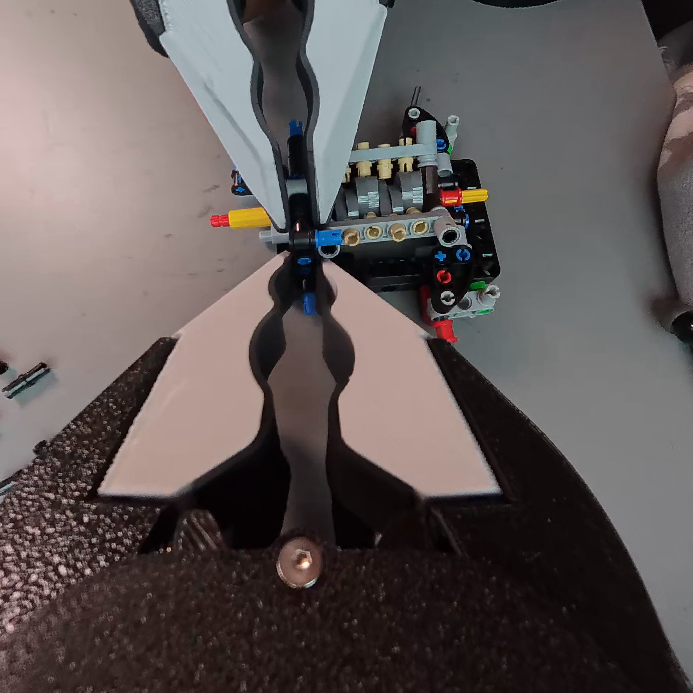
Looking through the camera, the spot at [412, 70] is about 19.5 centimeters away.
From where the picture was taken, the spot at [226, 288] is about 16.3 centimeters away.
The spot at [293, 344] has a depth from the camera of 16.1 centimeters.
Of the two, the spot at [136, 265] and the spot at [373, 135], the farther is the spot at [373, 135].
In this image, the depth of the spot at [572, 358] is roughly 17.1 centimeters.
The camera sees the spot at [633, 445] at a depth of 16.6 centimeters.
